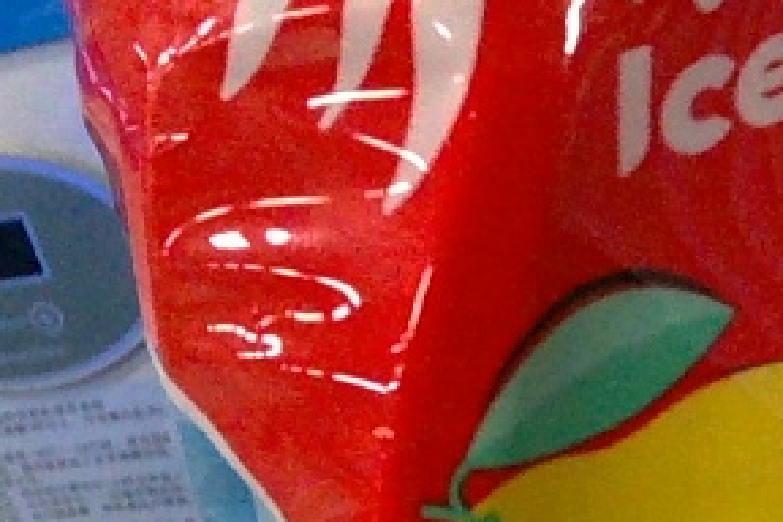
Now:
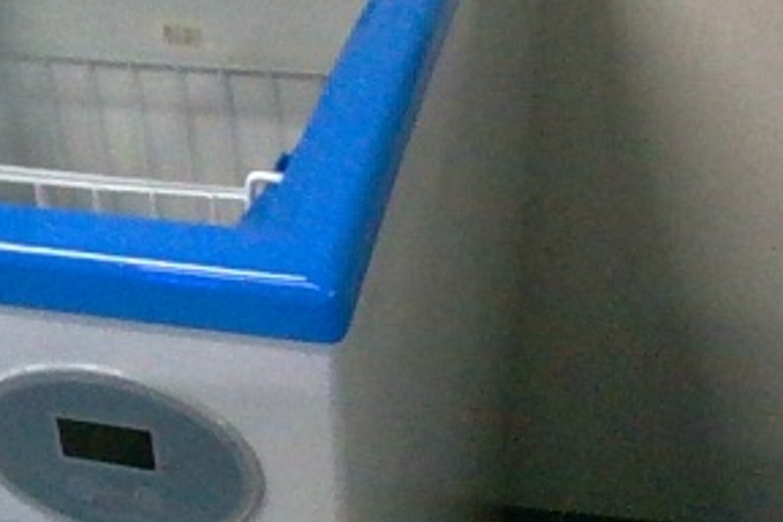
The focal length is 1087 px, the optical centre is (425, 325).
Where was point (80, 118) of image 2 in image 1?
hidden
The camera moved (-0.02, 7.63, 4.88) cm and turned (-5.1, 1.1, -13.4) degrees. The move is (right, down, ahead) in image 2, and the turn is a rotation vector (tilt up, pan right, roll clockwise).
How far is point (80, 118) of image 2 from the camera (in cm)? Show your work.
Match in image 1: hidden, so can't triangulate
Depth by eye ≈ 98.7 cm
